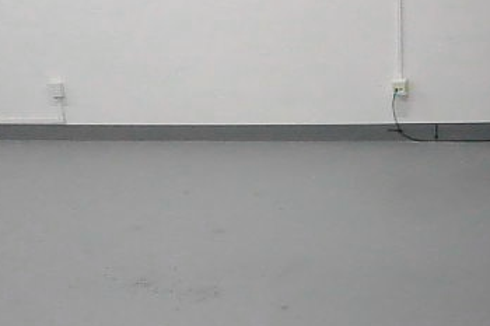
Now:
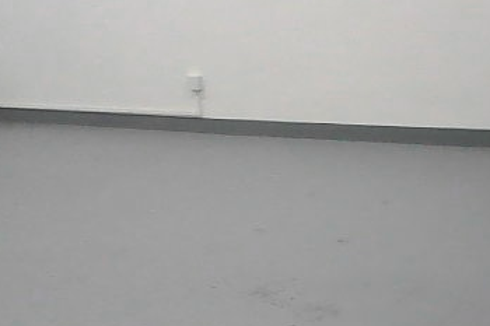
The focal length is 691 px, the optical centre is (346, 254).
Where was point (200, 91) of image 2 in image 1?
[63, 98]
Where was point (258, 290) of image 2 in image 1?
[140, 281]
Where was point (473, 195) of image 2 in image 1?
[340, 183]
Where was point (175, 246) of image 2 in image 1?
[51, 248]
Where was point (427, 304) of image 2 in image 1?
[302, 279]
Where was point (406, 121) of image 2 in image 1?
[273, 119]
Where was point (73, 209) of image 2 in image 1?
out of view
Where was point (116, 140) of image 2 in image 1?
out of view
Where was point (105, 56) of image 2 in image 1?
out of view
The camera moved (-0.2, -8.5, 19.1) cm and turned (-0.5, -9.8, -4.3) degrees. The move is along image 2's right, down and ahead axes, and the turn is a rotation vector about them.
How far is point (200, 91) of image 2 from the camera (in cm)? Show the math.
Match in image 1: (63, 98)
Lens distortion: small
With the camera's turn undone = (63, 98) rotated by (0.5, 9.8, 4.3) degrees = (204, 84)
Parallax in y = 84 - 91 = -7 px, too small to triangulate
Estimated depth ~ 428.3 cm
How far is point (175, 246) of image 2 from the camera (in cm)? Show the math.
Match in image 1: (51, 248)
Lens distortion: small
With the camera's turn undone = (51, 248) rotated by (0.5, 9.8, 4.3) degrees = (184, 226)
Parallax in y = 226 - 246 = -20 px
Pixels from centre = 226 - 254 = -28 px
Depth = (focal length * move down - pixels from centre * move ahead) / parallax = (691 * (-8.5) - (-28) * 19.1) / (-20) = (-5873.5 - (-534.8)) / (-20) = -5338.7 / (-20) = 266.9 cm
